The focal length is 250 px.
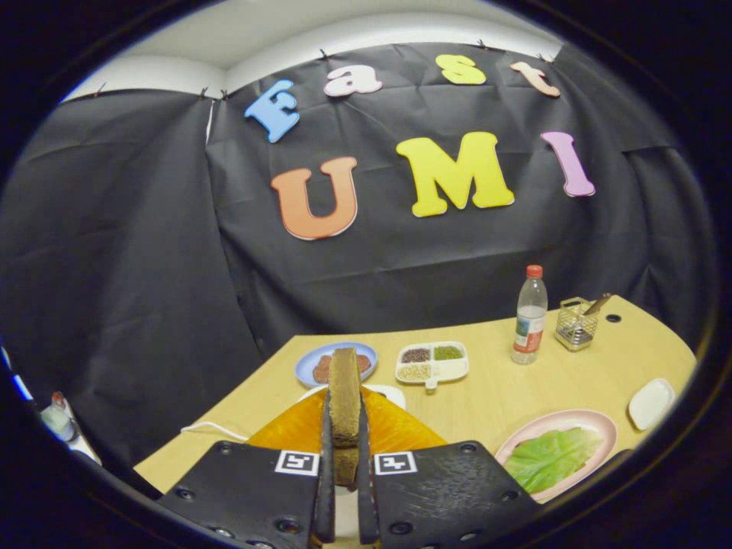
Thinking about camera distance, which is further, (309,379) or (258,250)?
(258,250)

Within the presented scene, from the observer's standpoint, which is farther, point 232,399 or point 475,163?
point 475,163

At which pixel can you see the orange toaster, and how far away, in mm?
(394, 431), 87 mm

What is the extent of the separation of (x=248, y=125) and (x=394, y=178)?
701mm

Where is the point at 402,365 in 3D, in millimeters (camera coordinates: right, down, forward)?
(84, 237, 520)

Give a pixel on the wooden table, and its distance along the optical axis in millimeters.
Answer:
[493,396], 353 millimeters

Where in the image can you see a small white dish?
(650, 402)

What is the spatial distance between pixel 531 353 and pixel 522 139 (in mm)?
837

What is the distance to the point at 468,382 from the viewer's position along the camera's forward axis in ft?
1.379

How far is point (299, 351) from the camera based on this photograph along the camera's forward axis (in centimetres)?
68.4

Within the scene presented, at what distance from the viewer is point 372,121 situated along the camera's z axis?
2.372 feet

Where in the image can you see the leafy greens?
(550, 457)

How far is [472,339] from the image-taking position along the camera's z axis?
589 millimetres

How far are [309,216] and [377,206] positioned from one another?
23.8 centimetres

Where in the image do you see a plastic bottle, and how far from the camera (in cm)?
(530, 316), 40.2 cm

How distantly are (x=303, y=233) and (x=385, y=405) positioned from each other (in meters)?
0.799

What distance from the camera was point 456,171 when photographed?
0.724m

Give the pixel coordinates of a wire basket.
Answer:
(576, 324)

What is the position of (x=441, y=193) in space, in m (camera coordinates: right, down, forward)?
(0.254, -0.309, 0.750)

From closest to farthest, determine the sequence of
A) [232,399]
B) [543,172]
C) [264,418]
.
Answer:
[264,418] < [232,399] < [543,172]

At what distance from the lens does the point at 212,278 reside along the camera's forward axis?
756mm

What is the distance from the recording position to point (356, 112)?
0.721 metres

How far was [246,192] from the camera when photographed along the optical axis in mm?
793
